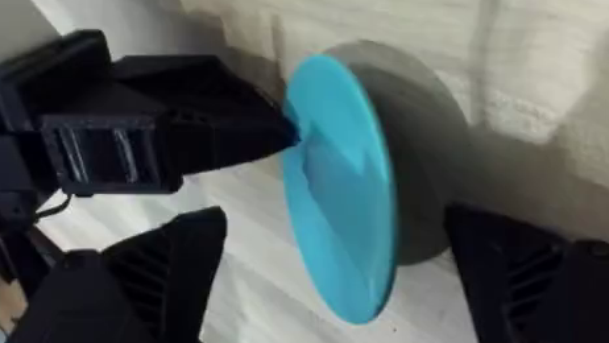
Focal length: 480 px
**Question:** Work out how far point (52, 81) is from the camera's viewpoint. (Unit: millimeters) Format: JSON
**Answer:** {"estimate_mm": 214}

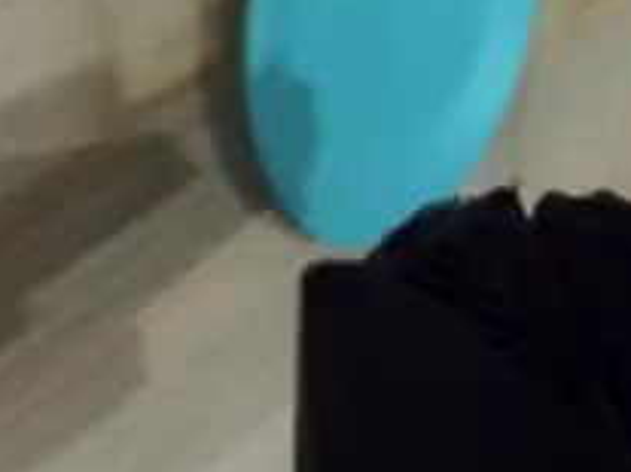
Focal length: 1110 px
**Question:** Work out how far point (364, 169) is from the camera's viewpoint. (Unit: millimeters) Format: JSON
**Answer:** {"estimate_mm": 263}

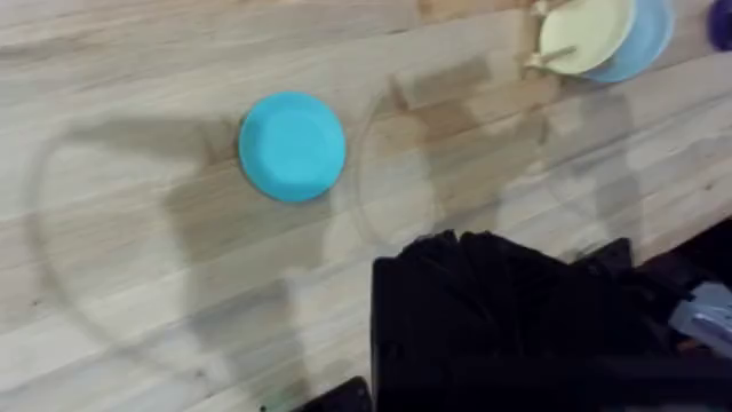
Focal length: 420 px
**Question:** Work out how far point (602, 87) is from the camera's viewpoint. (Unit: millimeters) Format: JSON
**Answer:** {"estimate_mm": 638}

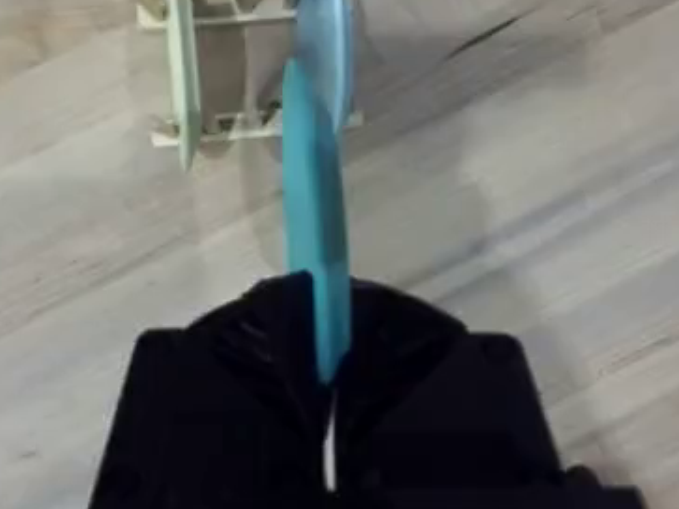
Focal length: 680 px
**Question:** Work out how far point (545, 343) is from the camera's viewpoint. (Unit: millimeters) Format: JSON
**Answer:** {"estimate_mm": 447}

